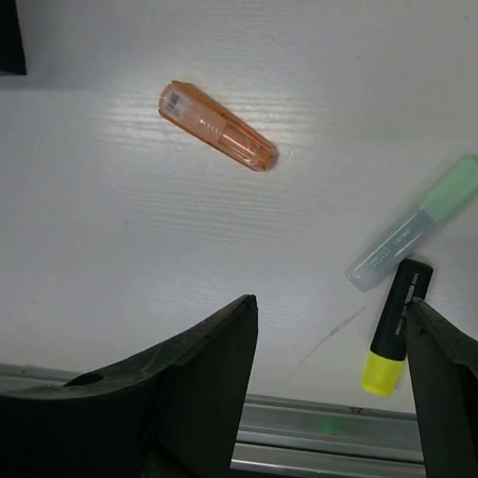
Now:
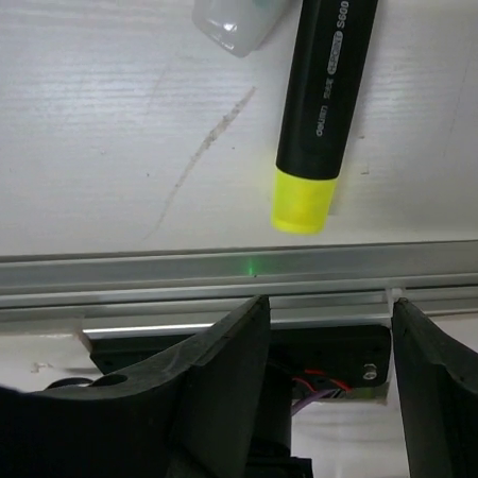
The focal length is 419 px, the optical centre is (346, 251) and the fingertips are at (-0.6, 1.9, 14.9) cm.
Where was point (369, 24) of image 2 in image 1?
[427, 284]
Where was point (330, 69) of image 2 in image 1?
[406, 301]
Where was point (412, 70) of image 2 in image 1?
[449, 307]
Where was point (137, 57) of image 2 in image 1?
[311, 286]
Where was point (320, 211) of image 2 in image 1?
[391, 381]
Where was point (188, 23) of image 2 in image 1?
[341, 274]
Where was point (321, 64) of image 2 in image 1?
[402, 299]
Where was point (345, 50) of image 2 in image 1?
[415, 294]
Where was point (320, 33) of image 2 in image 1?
[403, 285]
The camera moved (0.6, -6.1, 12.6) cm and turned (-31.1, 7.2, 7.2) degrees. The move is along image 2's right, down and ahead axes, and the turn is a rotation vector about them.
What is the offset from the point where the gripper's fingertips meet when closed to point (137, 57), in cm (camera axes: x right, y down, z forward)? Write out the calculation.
In image 1: (311, 286)
Lens distortion: small
With the camera's turn undone = (311, 286) rotated by (31.1, -7.2, -7.2) degrees = (238, 51)
Disparity in x = 238 - 137 = 101 px
Pixels from centre = 238 - 346 = -108 px
Depth = (focal length * move right - pixels from centre * move ahead) / disparity = (419 * 0.6 - (-108) * 12.6) / 101 = (251.4 - (-1360.8)) / 101 = 1612.2 / 101 = 16.0 cm
Right of the camera: about -8.1 cm
Down from the camera: about -7.5 cm
Offset = (right, down, depth) - fingertips = (-8.1, -7.5, 16.0) - (-0.6, 1.9, 14.9) = (-7.5, -9.4, 1.1) cm
If I closed now, would that point be between the fingertips? no
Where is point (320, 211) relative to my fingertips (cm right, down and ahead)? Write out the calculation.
In image 1: (391, 381)
Lens distortion: small
With the camera's turn undone = (391, 381) rotated by (31.1, -7.2, -7.2) degrees = (338, 145)
Disparity in y = 145 - 211 = -66 px
Pixels from centre = 145 - 251 = -106 px
Depth = (focal length * move down - pixels from centre * move ahead) / disparity = (419 * (-6.1) - (-106) * 12.6) / (-66) = (-2555.9 - (-1335.6)) / (-66) = -1220.3 / (-66) = 18.5 cm
Right of the camera = (x - centre x) * depth / focal length = (320 - 346) * 18.5 / 419 = -1.1 cm
Down from the camera = (y - centre y) * depth / focal length = (211 - 251) * 18.5 / 419 = -1.8 cm
Offset = (right, down, depth) - fingertips = (-1.1, -1.8, 18.5) - (-0.6, 1.9, 14.9) = (-0.5, -3.7, 3.6) cm
If I closed now, would that point be between the fingertips? no
